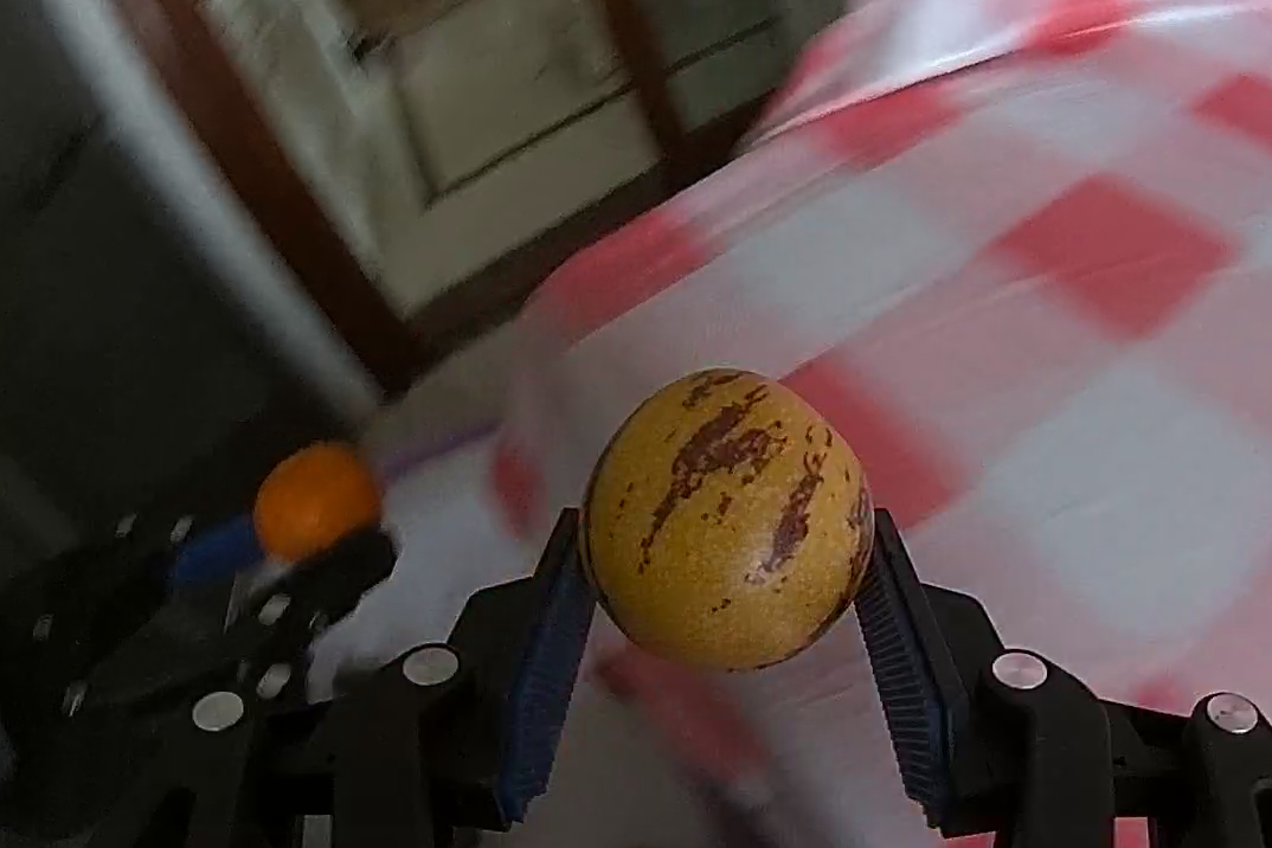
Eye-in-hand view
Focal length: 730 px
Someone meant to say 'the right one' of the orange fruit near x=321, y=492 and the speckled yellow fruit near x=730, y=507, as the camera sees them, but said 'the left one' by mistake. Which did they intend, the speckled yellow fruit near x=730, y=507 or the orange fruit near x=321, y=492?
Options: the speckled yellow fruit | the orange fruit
the speckled yellow fruit
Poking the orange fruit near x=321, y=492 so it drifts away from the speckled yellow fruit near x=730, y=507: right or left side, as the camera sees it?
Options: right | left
right
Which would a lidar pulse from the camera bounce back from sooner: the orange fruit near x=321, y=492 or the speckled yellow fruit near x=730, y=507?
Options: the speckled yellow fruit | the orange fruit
the speckled yellow fruit
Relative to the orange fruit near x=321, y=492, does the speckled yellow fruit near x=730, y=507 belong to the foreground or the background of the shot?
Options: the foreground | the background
the foreground
